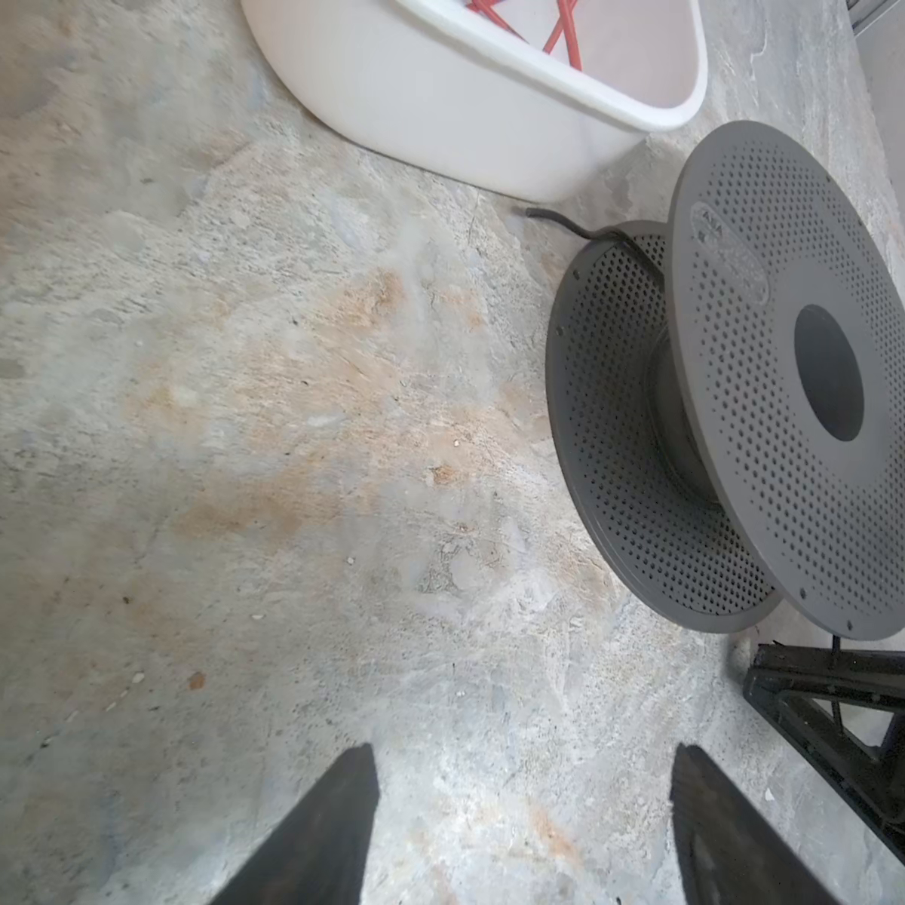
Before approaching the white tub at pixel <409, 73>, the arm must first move 1 inch to the left and 5 inches up.
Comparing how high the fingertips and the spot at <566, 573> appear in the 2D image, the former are lower.
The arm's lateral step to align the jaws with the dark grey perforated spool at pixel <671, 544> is 3 inches to the right.
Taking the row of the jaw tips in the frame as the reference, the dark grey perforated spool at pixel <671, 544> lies above it.
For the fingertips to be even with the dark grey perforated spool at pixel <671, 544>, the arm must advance 5 inches.
